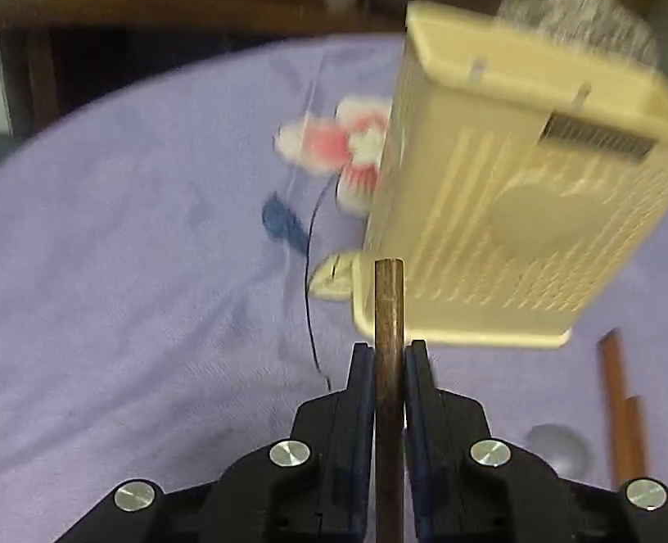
Question: What's the camera depth reading for the cream perforated utensil holder @ (520, 205)? Use a full sentence.
Answer: The estimated depth of the cream perforated utensil holder @ (520, 205) from the camera is 0.197 m.

Question: If I'm looking through this camera, how far away is the dark brown chopstick @ (389, 500)? Use a full sentence.
Answer: The dark brown chopstick @ (389, 500) lies at roughly 0.116 m from the camera.

Question: Which is at a greater distance from the camera, the point at (433, 469) or the point at (185, 288)? Use a full sentence.
Answer: Checking the point at (433, 469) against the point at (185, 288), the farther from the camera turns out to be the point at (185, 288).

Question: Depth reading at the point at (116, 540)? Tell me briefly.
Answer: The depth of the point at (116, 540) is 0.062 m.

Question: What distance separates the point at (445, 98) from the camera? Use a full sentence.
Answer: The point at (445, 98) appears at a camera distance of 0.162 m.

Question: For this image, determine the depth of the point at (113, 365). Use a full sentence.
Answer: The distance from the camera to the point at (113, 365) is 0.229 m.

Question: farther from camera: the point at (651, 19) than the point at (152, 261)? Answer yes or no.
Answer: yes

